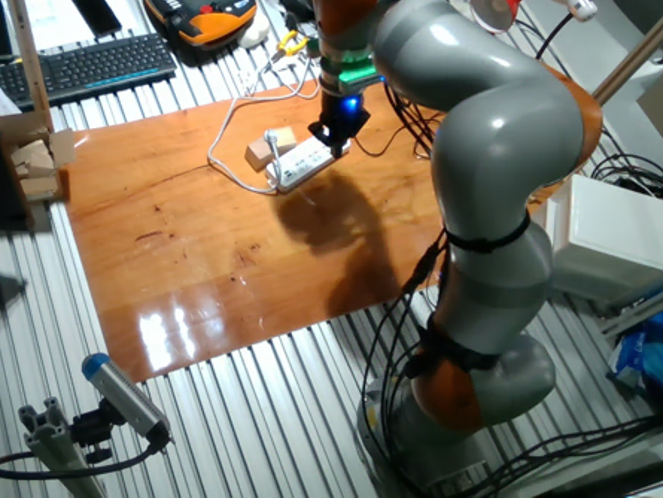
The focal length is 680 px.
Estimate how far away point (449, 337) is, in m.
0.941
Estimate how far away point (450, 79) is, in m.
0.893
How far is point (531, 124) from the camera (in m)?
0.775
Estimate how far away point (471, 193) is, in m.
0.799
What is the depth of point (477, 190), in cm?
79.4
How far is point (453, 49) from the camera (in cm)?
88.2
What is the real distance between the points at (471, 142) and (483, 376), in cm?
34.4
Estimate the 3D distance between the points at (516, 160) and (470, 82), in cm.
15.9
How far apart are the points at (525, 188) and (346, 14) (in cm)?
42.0
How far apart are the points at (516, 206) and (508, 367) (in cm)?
27.4
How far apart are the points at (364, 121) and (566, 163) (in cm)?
52.9
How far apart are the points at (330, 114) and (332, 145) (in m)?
0.083
